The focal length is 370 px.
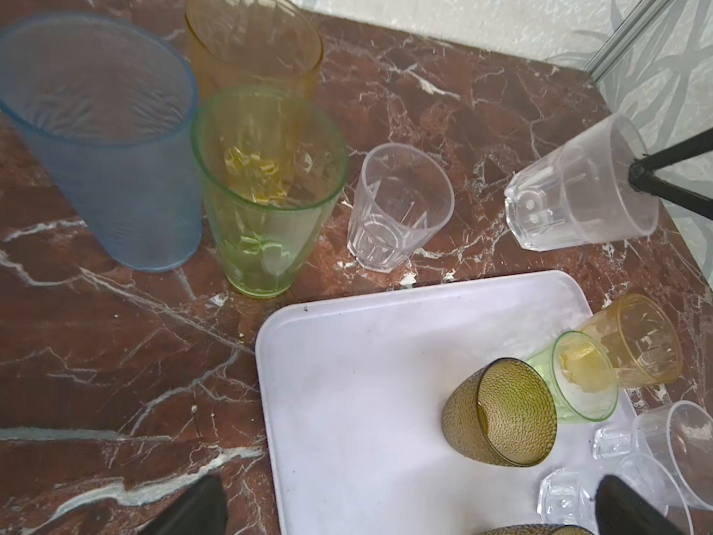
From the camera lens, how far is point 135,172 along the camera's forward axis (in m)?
0.211

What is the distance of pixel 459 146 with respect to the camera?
0.488m

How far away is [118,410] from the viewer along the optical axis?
10.52 inches

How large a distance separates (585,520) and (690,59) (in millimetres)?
747

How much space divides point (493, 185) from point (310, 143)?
0.311 metres

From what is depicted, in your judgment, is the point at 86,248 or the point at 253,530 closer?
the point at 253,530

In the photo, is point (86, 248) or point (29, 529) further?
point (86, 248)

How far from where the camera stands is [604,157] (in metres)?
0.230

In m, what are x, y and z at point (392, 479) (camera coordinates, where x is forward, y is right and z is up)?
(0.284, 0.030, -0.159)

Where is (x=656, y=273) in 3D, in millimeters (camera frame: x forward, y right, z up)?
(506, 469, -8)

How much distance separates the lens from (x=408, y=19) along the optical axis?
0.584m

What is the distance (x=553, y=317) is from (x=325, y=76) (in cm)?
38.5

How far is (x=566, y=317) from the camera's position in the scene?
0.408m

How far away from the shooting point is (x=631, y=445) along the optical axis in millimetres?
299

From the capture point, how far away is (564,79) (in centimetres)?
66.8

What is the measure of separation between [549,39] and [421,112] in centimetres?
39.1

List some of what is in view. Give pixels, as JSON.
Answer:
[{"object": "tall yellow tumbler", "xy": [256, 38]}, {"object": "tall green tumbler", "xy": [266, 189]}, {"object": "tall blue-grey tumbler", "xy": [103, 134]}]

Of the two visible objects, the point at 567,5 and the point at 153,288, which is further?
the point at 567,5
